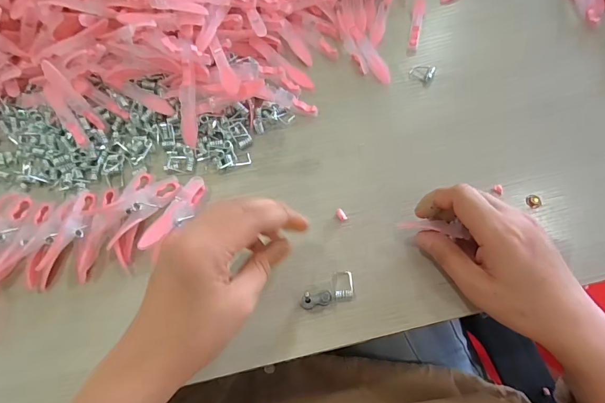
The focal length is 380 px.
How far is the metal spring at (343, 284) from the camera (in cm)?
29.6
